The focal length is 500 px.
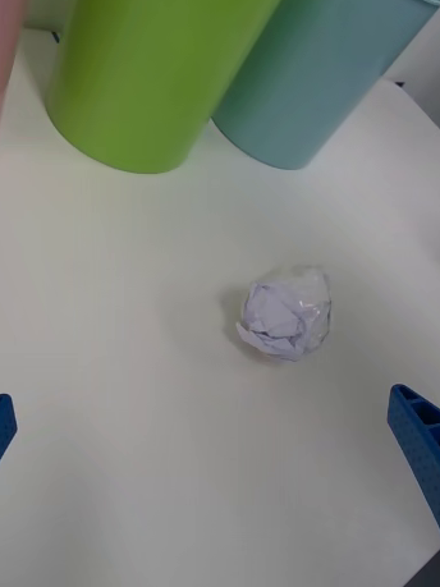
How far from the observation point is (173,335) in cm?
38.3

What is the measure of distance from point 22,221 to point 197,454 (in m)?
0.216

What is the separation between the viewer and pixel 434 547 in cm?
38.6

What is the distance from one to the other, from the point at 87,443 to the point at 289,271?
19.0 cm

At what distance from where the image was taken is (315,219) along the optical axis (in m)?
0.564

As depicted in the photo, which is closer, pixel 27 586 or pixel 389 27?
pixel 27 586

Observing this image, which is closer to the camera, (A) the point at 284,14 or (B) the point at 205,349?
(B) the point at 205,349

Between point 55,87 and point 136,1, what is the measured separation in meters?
0.132

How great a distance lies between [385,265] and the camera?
0.573 metres

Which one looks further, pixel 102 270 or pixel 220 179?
pixel 220 179

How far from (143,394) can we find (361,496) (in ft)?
0.585

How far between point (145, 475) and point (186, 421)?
4.7cm

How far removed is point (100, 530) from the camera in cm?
28.5

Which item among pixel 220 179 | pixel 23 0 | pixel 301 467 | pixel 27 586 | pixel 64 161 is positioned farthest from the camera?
pixel 220 179

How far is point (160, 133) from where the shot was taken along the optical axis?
1.429 ft

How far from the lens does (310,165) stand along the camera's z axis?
0.627m

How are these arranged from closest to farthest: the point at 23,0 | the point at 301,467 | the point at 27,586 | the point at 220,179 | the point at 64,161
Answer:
the point at 27,586 → the point at 23,0 → the point at 301,467 → the point at 64,161 → the point at 220,179

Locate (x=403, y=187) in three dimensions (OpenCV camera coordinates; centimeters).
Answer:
(26.0, -15.1, 71.0)

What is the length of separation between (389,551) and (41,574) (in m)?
0.238

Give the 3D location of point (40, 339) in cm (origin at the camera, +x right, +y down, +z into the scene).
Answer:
(-11.9, 3.0, 33.1)

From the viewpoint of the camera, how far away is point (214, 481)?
332 millimetres

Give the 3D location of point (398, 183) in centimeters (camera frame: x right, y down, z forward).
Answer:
(25.4, -15.7, 71.2)

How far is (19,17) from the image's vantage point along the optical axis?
0.324 m
